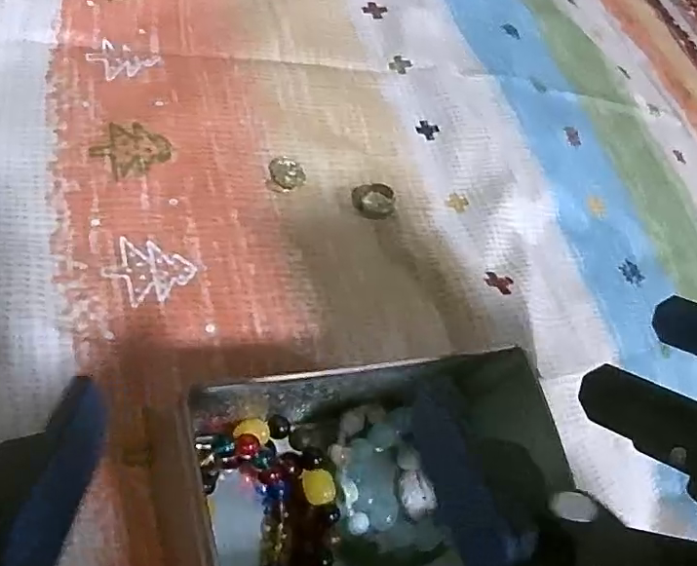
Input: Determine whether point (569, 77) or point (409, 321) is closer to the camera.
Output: point (409, 321)
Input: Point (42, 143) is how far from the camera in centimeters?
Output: 26.0
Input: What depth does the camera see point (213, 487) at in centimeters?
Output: 21.9
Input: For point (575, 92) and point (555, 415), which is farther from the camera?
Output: point (575, 92)
